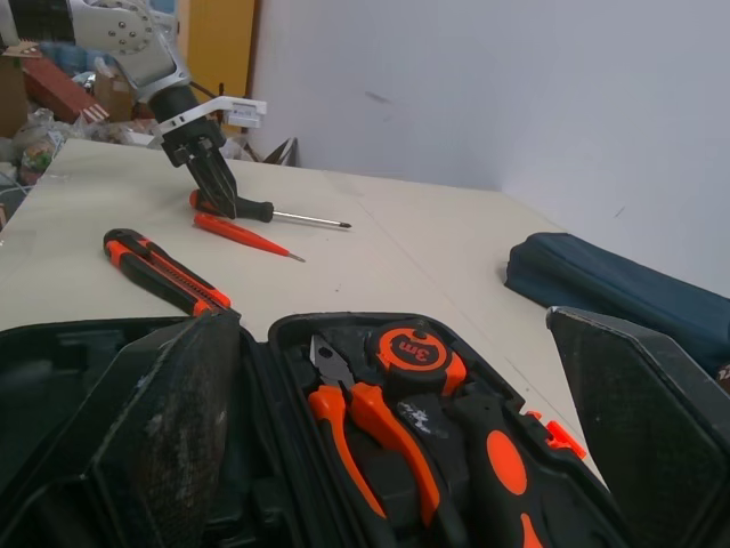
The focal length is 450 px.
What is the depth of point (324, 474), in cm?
20.1
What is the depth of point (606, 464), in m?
0.08
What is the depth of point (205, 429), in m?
0.08
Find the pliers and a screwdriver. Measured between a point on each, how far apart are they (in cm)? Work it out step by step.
Pliers: at (366, 405), depth ≈ 25.2 cm
Screwdriver: at (221, 227), depth ≈ 44.0 cm
Gap in the image plane ≈ 18.7 cm
Depth gap = 44.0 − 25.2 = 18.8 cm
Straight-line distance = √(gap in the image plane² + depth gap²) = √(18.7² + 18.8²) = 26.5 cm
